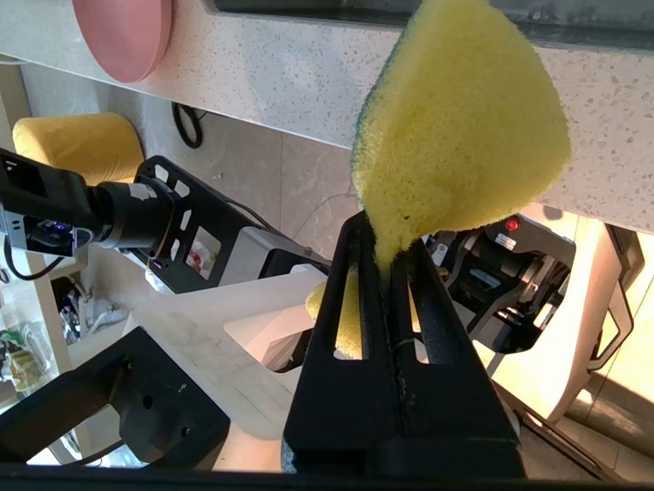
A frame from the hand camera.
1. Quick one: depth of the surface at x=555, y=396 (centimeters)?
98.5
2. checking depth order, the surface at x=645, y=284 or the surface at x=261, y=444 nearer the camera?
surface at x=261, y=444
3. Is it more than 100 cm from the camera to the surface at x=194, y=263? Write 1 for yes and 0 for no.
0
